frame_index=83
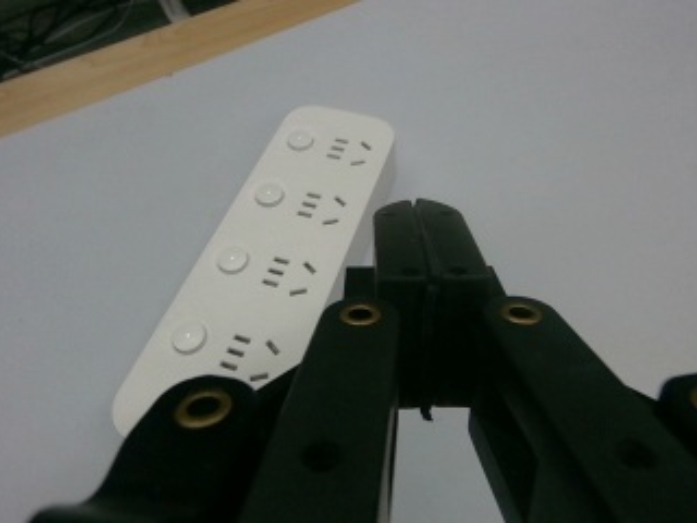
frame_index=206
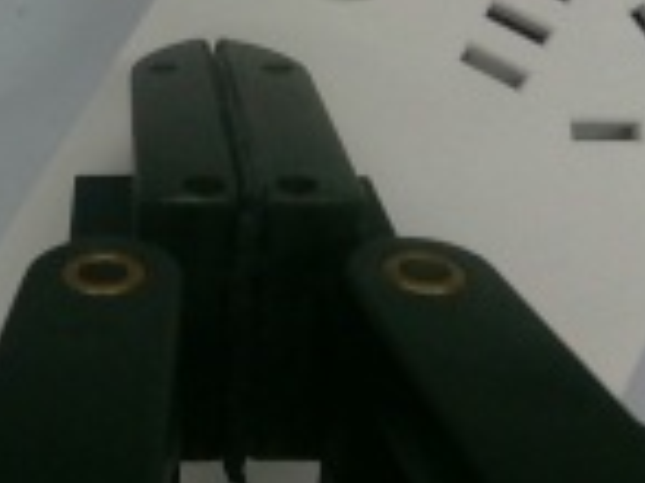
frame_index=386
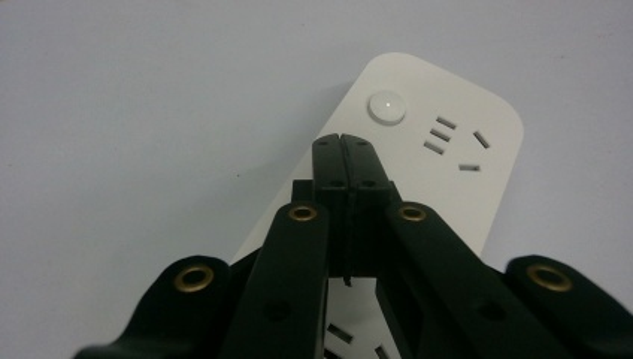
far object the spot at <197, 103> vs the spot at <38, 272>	the spot at <197, 103>
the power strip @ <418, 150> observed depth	0.119 m
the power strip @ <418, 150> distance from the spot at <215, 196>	0.086 m
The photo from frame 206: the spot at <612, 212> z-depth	0.114 m
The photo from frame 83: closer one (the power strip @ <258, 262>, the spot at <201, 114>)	the power strip @ <258, 262>
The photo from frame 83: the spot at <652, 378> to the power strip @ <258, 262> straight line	0.194 m
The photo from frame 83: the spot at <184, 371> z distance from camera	0.202 m
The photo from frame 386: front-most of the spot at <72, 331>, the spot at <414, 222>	the spot at <414, 222>
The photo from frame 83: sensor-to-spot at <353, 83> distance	0.349 m
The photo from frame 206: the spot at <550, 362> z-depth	0.069 m
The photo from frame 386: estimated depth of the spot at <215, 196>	0.140 m
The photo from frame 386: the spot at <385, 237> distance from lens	0.072 m
